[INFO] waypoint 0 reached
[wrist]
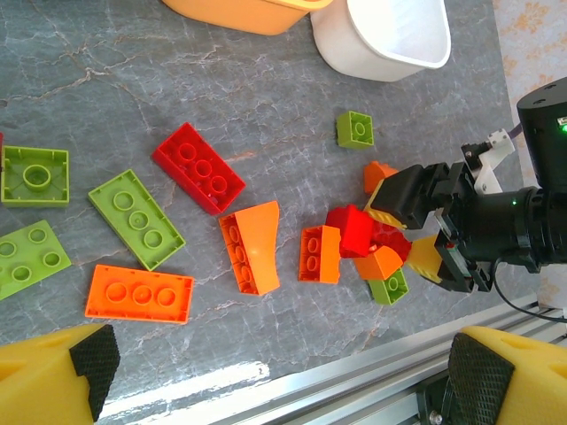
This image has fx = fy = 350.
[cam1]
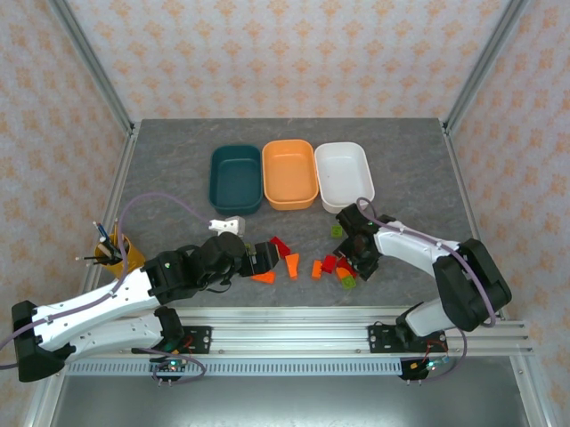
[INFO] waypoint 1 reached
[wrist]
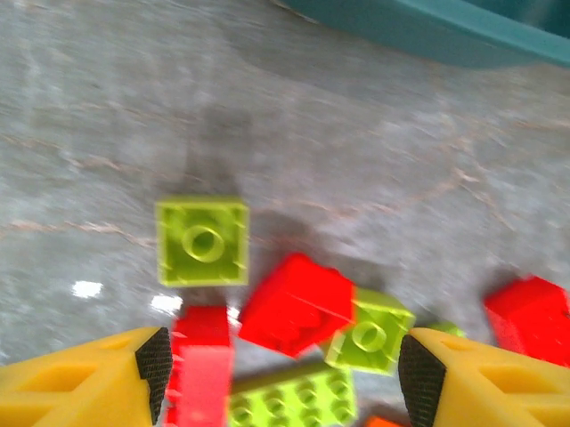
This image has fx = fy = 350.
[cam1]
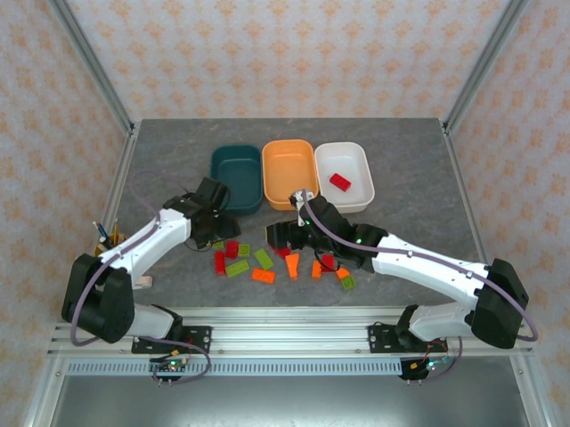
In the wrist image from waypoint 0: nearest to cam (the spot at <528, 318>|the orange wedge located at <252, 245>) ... the orange wedge located at <252, 245>
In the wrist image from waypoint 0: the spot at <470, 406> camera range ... 87 millimetres
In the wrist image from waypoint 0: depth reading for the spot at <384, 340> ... 358 millimetres
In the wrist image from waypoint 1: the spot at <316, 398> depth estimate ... 168 millimetres
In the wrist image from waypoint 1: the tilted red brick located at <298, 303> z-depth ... 135 millimetres
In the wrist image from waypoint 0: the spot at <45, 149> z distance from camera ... 199 millimetres
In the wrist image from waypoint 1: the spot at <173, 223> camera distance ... 130 millimetres
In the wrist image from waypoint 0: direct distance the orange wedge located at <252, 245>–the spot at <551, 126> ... 201 millimetres
